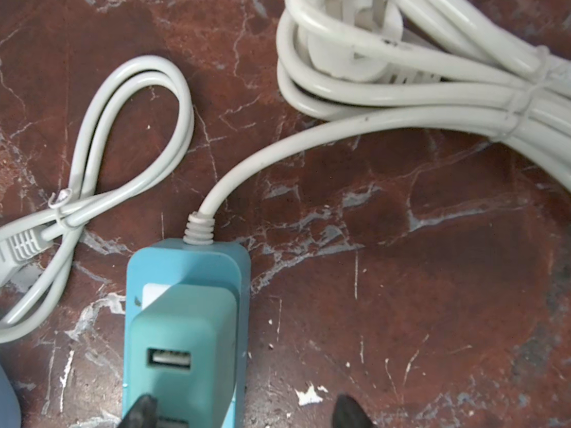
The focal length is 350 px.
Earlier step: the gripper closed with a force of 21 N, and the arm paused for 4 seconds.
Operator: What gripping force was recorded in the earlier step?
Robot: 21 N
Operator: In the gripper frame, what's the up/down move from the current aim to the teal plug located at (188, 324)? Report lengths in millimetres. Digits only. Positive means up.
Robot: +14
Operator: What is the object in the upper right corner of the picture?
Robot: It is a bundled length of thick white cable.
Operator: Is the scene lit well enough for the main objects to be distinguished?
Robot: Yes, the lighting is sufficient to distinguish the main objects.
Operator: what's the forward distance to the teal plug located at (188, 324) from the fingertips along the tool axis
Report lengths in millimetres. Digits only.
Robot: 16
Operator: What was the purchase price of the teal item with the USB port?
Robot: The purchase price cannot be determined from the photo.
